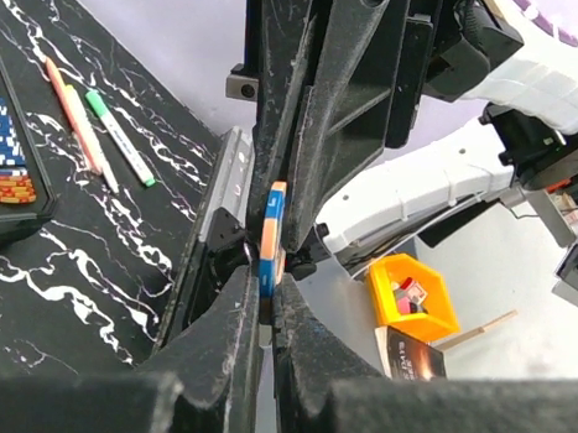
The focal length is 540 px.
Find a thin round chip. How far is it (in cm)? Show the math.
Location: (272, 255)
Opposite edges: (270, 297), (276, 183)
Size in pixels = sqrt((276 - 270)^2 + (297 - 183)^2) = 114 px
Actual size ≈ 3.1 cm
Depth = focal length * actual size / size in pixels = 540 * 3.1 / 114 = 14.7 cm
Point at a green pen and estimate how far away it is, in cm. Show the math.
Location: (141, 170)
Opposite edges: (89, 92), (152, 186)
Size in pixels = sqrt((152 - 89)^2 + (186 - 92)^2) = 113 px
Actual size ≈ 12.4 cm
Depth = focal length * actual size / size in pixels = 540 * 12.4 / 113 = 59.3 cm
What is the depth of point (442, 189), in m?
0.52
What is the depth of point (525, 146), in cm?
49.5
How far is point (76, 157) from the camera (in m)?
0.54
